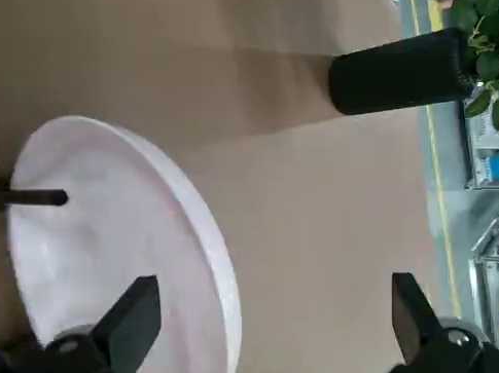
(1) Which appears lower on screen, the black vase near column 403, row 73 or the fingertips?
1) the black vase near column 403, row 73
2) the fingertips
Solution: 2
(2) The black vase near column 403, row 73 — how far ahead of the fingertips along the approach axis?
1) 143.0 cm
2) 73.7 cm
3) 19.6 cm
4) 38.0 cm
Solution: 4
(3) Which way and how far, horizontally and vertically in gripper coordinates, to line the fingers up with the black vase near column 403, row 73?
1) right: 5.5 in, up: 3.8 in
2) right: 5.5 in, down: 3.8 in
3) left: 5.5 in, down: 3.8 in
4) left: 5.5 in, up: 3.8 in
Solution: 1
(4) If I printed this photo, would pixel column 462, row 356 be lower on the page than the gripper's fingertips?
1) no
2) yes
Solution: 2
